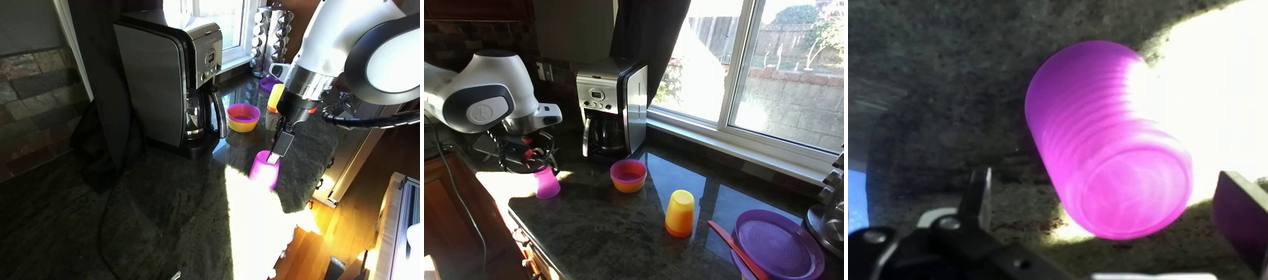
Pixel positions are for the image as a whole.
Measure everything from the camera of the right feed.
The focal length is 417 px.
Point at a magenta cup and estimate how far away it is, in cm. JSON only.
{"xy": [1094, 121], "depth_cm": 17.1}
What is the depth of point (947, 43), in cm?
21.8
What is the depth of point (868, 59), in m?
0.219
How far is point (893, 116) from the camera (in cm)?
23.7
